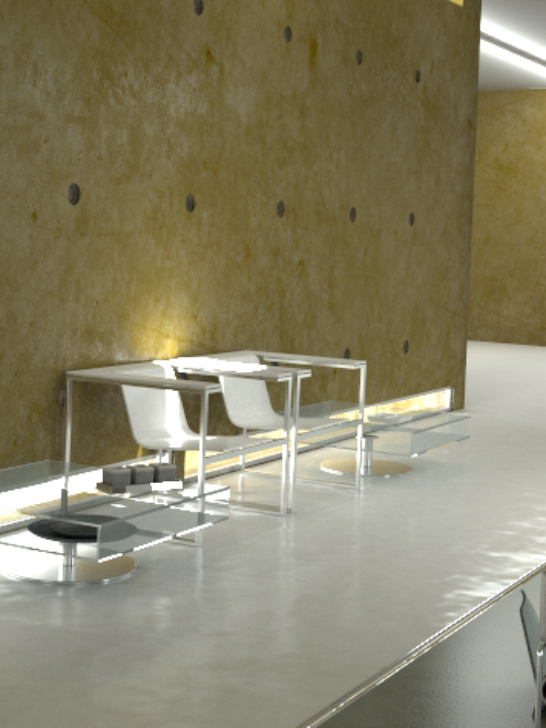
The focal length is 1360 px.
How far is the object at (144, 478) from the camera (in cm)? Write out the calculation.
Edges: (98, 485), (176, 475)
Actual size ~ 30.6 cm
Size in pixels = sqrt((176 - 98)**2 + (485 - 475)**2) = 79 px
Distance = focal length * actual size / size in pixels = 1360 * 30.6 / 79 = 526.8 cm
